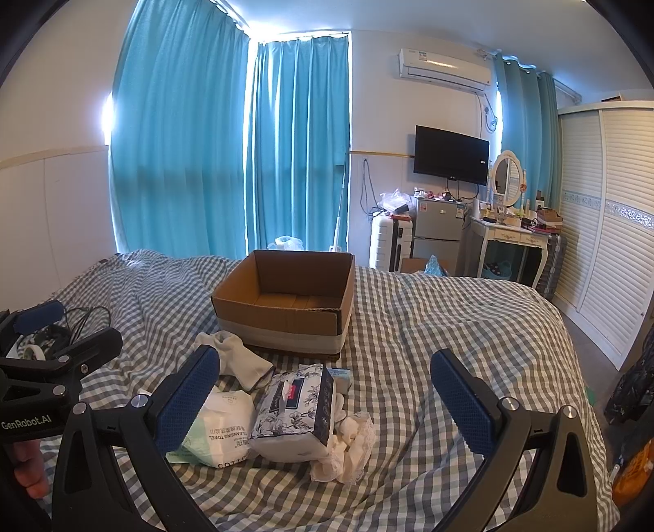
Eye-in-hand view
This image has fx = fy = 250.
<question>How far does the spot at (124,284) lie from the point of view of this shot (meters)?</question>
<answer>0.577</answer>
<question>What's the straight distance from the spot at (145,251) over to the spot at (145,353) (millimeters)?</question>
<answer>653</answer>
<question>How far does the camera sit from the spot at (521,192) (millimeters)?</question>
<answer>1741</answer>
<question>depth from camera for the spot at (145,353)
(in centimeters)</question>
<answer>36.4</answer>
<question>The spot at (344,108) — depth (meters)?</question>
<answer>1.917</answer>
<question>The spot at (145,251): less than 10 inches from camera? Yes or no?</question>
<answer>No</answer>
